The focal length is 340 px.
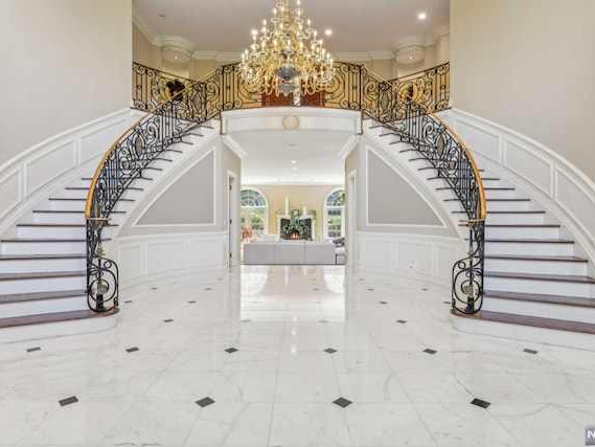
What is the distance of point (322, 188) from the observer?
18119 millimetres

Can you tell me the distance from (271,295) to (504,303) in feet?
10.4

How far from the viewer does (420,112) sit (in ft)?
22.0

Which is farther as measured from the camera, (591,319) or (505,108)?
(505,108)

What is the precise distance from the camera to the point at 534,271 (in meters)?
4.05

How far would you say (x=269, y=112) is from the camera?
710 centimetres

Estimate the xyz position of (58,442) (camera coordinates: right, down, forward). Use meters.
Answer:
(-1.34, 1.22, 1.92)

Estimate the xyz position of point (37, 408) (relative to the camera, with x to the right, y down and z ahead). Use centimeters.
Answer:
(-170, 121, 224)

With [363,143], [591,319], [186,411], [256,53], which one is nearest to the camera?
[186,411]

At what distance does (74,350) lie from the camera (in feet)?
10.5

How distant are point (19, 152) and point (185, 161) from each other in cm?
249

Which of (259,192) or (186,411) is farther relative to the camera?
(259,192)

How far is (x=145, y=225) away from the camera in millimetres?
5872

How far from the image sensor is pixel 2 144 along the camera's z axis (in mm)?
4400

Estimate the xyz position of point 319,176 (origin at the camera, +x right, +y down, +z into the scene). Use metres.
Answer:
(1.02, -2.18, 15.80)

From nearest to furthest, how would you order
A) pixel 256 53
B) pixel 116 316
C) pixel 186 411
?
pixel 186 411, pixel 116 316, pixel 256 53

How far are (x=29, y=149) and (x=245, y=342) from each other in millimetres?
4269

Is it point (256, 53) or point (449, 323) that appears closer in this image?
point (449, 323)

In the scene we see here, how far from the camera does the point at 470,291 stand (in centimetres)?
369

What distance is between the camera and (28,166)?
487 centimetres

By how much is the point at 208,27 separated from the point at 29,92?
5.00m

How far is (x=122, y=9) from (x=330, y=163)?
25.1 feet

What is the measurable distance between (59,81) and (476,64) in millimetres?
7010
